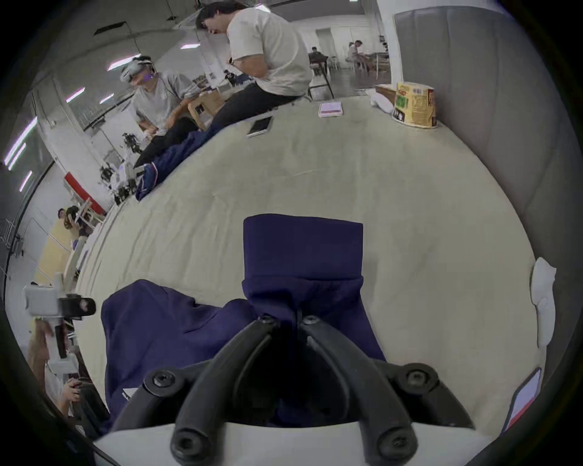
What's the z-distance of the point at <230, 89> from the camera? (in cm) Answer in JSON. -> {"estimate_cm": 535.6}
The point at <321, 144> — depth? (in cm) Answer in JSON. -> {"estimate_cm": 33.2}
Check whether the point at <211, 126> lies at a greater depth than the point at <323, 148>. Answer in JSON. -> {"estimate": true}
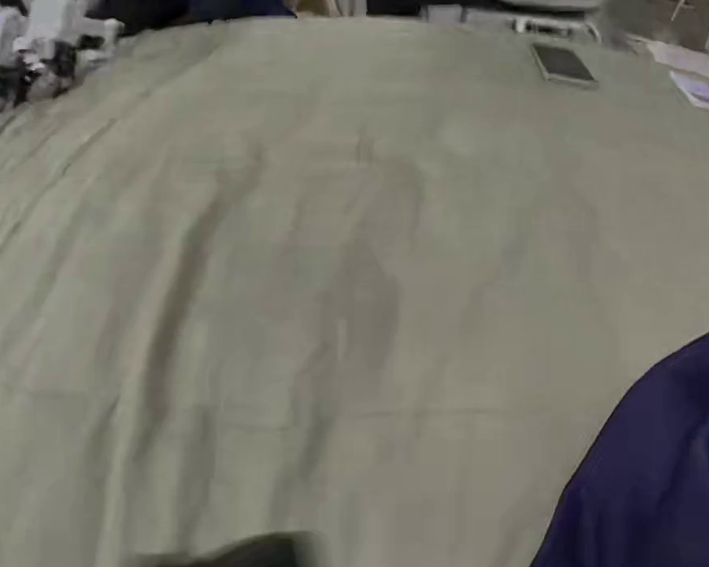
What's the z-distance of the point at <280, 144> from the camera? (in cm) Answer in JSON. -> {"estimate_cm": 40.4}
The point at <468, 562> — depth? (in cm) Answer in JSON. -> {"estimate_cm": 15.6}
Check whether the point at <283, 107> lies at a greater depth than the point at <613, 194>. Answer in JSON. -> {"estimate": true}
